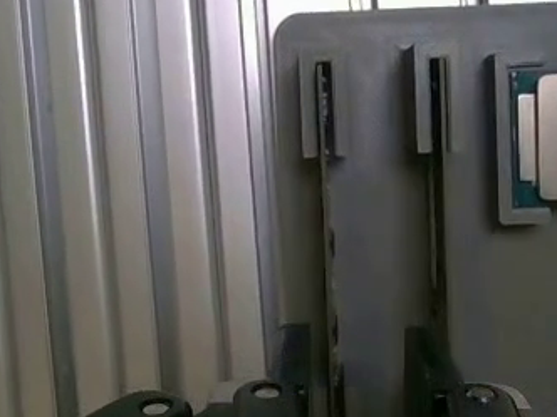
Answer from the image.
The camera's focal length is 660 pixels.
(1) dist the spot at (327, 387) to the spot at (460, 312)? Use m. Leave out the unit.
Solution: 0.053
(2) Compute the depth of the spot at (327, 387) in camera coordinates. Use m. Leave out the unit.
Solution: 0.235
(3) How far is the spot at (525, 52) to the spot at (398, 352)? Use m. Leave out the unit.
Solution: 0.114
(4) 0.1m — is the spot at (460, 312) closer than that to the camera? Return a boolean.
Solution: False
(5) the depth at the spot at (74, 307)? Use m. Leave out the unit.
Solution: 0.247
